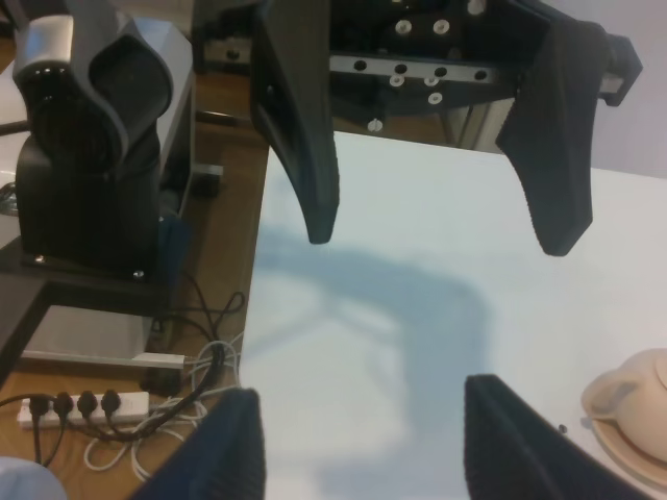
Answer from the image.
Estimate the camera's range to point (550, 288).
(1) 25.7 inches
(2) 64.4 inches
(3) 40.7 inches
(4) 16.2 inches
1

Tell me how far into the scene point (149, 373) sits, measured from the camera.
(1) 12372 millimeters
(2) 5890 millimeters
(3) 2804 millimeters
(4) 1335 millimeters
4

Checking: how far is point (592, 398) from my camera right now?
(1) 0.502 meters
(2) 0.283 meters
1

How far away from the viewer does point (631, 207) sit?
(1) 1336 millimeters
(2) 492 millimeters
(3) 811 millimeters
3

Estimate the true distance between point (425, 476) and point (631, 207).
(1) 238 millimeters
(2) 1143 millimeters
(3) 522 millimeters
3

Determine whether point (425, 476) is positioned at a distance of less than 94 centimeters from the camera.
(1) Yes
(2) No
1

